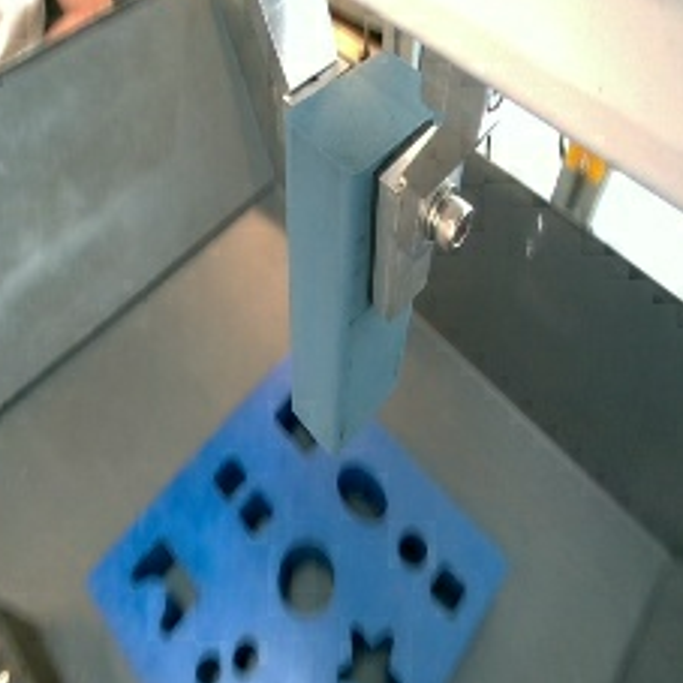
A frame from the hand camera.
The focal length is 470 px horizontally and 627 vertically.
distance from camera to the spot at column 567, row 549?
40.6 centimetres

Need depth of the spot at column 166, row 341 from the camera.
49.8 centimetres

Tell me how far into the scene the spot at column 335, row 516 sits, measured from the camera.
36.7 centimetres

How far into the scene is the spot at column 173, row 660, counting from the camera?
32.0 centimetres

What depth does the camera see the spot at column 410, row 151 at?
11.2 centimetres

